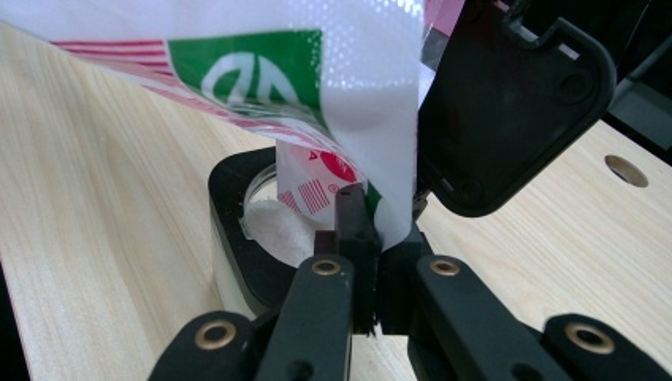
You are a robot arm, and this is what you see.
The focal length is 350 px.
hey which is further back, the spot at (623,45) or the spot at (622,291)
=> spot at (623,45)
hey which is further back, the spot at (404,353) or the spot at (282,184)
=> spot at (404,353)
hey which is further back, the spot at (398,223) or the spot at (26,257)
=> spot at (26,257)
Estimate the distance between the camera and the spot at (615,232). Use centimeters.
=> 30.9
